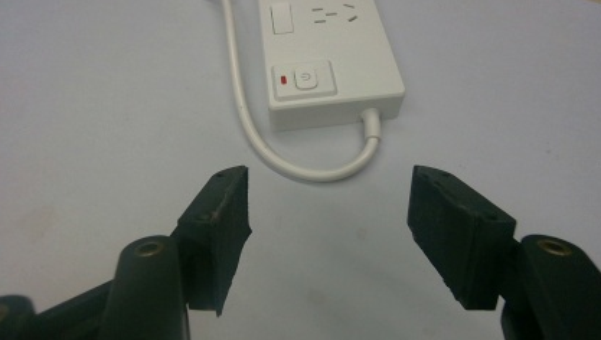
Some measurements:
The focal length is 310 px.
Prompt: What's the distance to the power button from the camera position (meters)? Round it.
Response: Roughly 0.19 m.

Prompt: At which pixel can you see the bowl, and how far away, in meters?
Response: No bowl visible.

